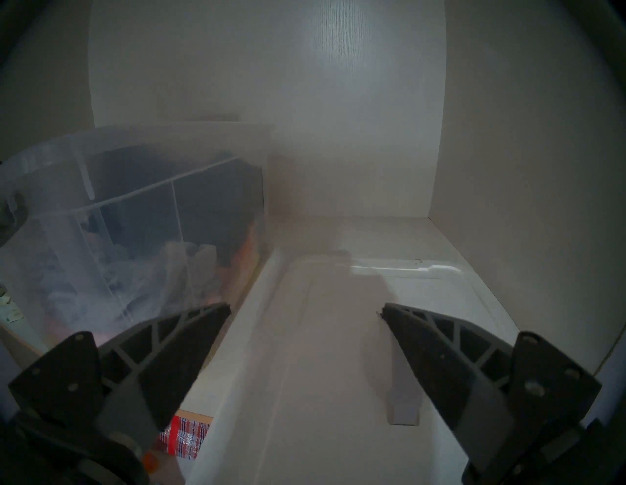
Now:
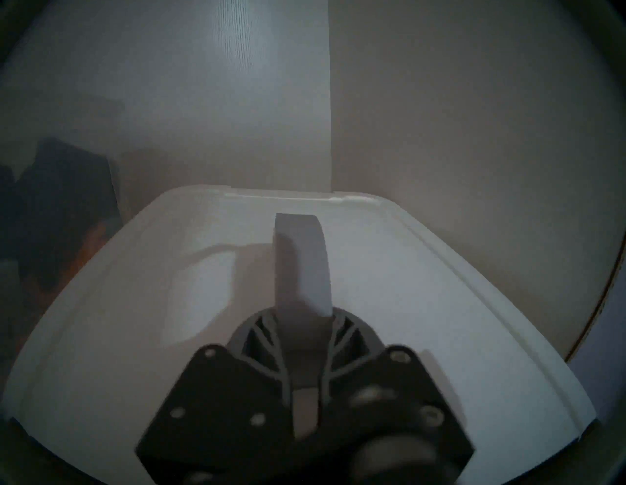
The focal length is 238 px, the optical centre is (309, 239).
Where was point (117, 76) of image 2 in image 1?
[256, 82]
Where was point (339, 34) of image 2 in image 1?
[458, 62]
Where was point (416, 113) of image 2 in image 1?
[523, 156]
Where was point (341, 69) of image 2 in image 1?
[458, 94]
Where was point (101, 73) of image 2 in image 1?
[242, 77]
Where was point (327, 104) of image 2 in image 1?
[440, 121]
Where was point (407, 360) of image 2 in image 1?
on the gripper
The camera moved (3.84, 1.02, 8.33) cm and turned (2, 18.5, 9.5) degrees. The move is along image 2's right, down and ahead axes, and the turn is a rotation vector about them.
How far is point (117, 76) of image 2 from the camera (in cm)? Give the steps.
Same point in image 1: (256, 82)
Lens distortion: too large to triangulate
Depth by eye ≈ 37.1 cm
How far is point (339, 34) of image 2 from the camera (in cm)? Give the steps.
Same point in image 1: (458, 62)
Lens distortion: too large to triangulate
Depth by eye ≈ 39.0 cm
